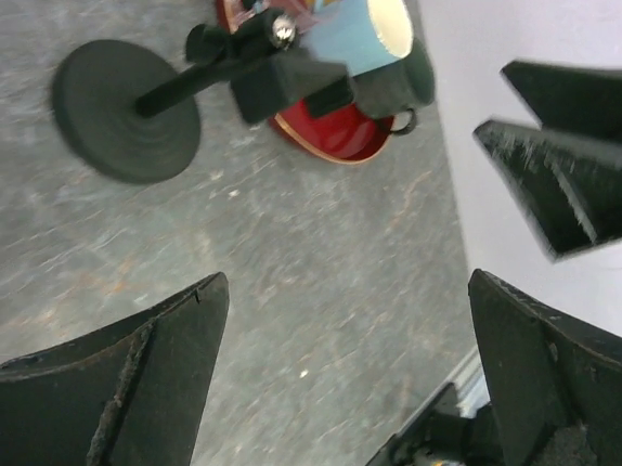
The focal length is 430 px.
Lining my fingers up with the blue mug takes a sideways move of 12 mm right.
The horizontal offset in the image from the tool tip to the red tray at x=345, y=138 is 8 mm left.
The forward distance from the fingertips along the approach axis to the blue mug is 347 mm.
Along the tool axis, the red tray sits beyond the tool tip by 357 mm.
